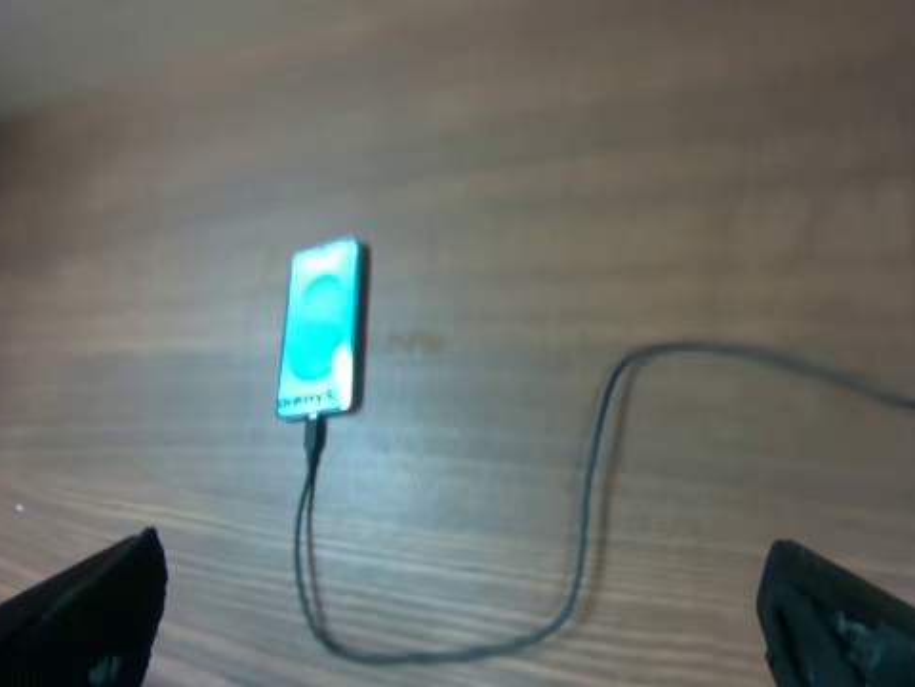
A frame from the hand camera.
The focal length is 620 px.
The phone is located forty-one centimetres from the end effector's fingertips.
